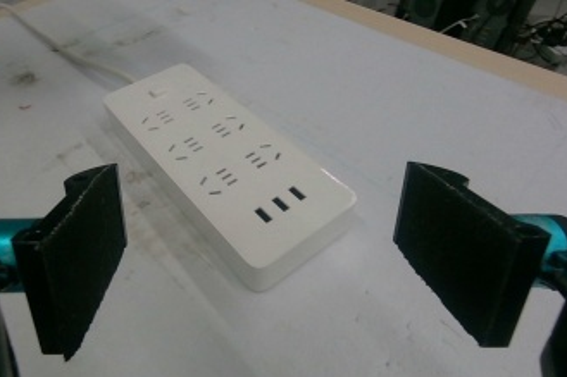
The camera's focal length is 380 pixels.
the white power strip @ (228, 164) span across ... 4 in
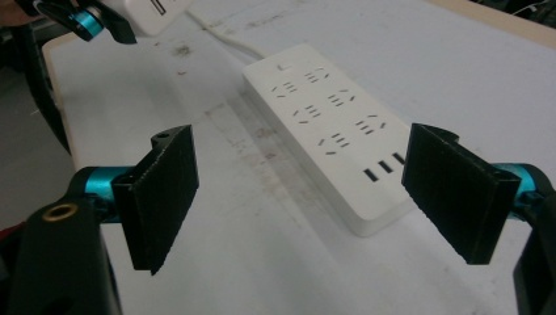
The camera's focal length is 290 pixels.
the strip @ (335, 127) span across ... 4 in
